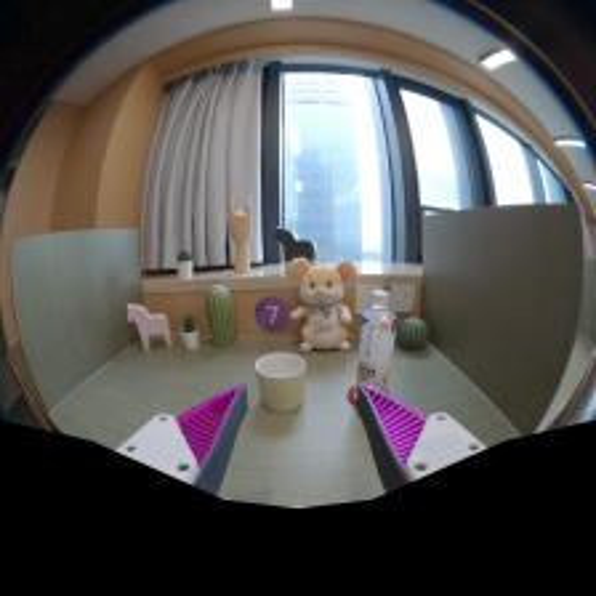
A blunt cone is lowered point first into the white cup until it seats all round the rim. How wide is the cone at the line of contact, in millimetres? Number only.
85
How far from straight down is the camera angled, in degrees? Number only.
76
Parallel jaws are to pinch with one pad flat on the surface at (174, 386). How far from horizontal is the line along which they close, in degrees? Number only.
90
